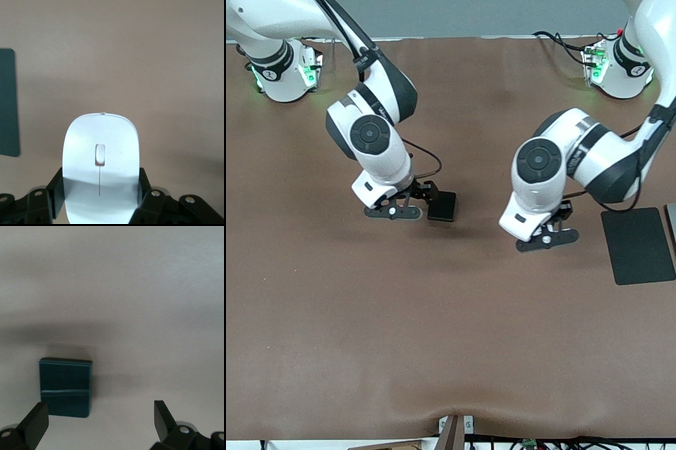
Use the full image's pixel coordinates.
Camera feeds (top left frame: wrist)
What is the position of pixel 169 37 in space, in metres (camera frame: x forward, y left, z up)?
(0.268, -0.085, 0.111)

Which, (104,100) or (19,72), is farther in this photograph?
(19,72)

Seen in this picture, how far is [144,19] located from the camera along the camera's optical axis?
271mm

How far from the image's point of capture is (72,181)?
133mm

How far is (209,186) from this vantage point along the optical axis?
0.294m

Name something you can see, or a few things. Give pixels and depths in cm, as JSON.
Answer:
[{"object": "white mouse", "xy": [101, 159], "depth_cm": 12.8}]

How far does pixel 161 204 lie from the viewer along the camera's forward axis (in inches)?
4.04

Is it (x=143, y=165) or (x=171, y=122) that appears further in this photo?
(x=143, y=165)

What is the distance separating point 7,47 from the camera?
32.4 cm

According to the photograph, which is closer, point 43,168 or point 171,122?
point 171,122

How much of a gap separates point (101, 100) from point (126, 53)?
8.6 cm

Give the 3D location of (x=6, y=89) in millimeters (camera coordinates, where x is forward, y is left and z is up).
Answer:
(338, 197, 42)

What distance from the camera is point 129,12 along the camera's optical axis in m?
0.274

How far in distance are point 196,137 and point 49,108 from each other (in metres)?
0.256

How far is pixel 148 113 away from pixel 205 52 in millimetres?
121

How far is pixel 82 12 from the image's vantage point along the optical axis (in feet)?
0.943

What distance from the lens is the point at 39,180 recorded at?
0.361 metres

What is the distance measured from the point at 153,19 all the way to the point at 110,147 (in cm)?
22.4
